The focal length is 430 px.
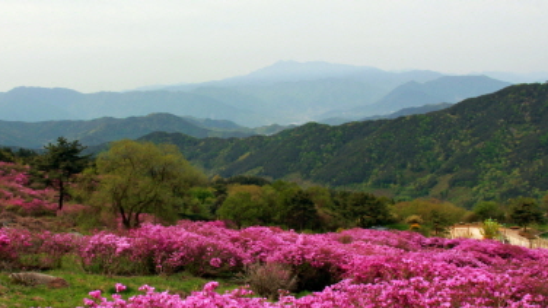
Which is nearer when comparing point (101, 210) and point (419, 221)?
point (101, 210)

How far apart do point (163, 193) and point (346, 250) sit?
521 inches

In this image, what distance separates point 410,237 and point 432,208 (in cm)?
3546

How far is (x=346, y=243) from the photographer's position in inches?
684

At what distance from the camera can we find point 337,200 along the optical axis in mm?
56721

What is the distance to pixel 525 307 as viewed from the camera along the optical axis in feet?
20.1

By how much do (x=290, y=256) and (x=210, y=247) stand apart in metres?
2.40

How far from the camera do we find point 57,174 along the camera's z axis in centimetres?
2817

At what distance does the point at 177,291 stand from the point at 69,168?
23.1 meters

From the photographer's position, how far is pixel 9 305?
23.6 feet

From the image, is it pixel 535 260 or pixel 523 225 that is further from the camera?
pixel 523 225

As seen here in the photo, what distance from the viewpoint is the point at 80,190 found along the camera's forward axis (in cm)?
2536

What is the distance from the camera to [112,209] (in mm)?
22709

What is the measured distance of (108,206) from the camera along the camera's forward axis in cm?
2283

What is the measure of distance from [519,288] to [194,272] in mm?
8188

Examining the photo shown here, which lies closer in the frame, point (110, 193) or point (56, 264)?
point (56, 264)

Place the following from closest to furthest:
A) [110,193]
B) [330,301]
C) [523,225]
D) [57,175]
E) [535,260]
1. [330,301]
2. [535,260]
3. [110,193]
4. [57,175]
5. [523,225]

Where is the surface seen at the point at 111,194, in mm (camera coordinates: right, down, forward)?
(-8630, 2177, 21923)

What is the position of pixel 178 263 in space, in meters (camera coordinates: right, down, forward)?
(-2.81, 3.22, 12.17)

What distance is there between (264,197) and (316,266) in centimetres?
3621

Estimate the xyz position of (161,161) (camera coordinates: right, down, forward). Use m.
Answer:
(-7.05, 0.49, 26.13)

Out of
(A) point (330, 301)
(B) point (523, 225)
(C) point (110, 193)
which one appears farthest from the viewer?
(B) point (523, 225)

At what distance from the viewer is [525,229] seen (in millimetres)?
42594
